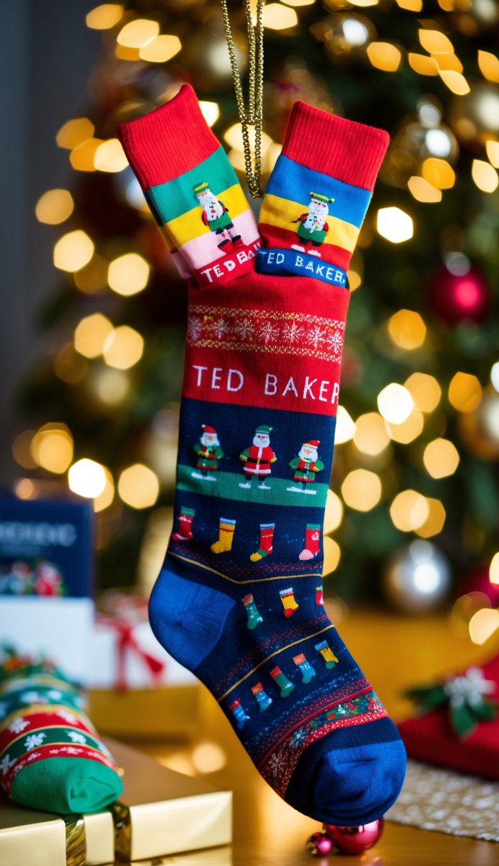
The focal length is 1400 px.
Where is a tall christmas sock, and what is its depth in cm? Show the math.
Location: (287, 407)
Opposite edges: (183, 90), (297, 807)
Span in the image = √((297 - 183)² + (807 - 90)²) = 726 px
Physical span ≈ 41.3 cm
Depth = focal length × physical span / span in the image = 1400 × 41.3 / 726 = 79.6 cm
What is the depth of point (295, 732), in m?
0.748
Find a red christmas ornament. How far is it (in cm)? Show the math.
Location: (459, 296)
Opposite edges: (429, 290), (490, 302)
Span in the image = √((490 - 429)² + (302 - 290)²) = 62 px
Physical span ≈ 6.1 cm
Depth = focal length × physical span / span in the image = 1400 × 6.1 / 62 = 137.7 cm
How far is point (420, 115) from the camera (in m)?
1.178
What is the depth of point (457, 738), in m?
0.940
